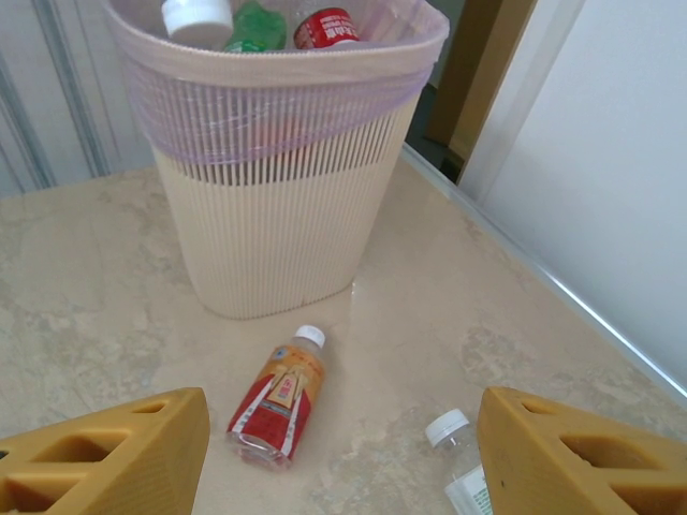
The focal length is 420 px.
Input: Should the red-labelled bottle seen at <324, 27> be moved right in order to line up with the stationary gripper? Write 1 for yes and 0 for no.
Output: 1
Input: Hey, quick one: is the lilac liner seen at <268, 102> or the green bottle seen at <252, 27> closer to the gripper's fingertips?
Output: lilac liner
Input: As seen in the picture, which way should the gripper move horizontally to close the gap between itself and the bin seen at <279, 215>?
Output: left
Input: Based on this camera view, which vertical direction (down or up) increases the gripper's clearance from the red-labelled bottle seen at <324, 27>?
Output: down
